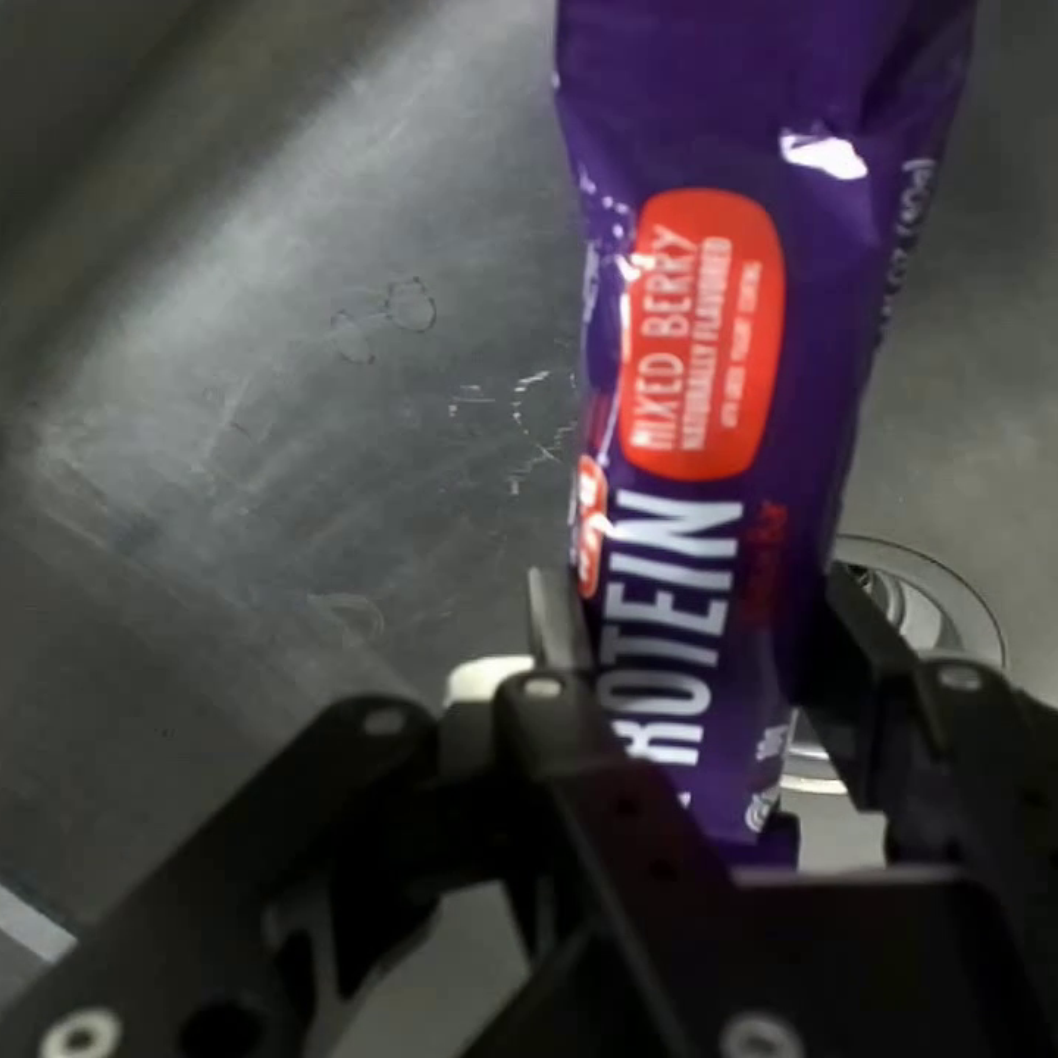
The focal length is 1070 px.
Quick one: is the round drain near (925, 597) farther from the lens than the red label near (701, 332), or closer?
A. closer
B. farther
B.
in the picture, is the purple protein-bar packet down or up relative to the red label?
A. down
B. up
B.
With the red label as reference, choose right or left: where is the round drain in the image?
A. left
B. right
B.
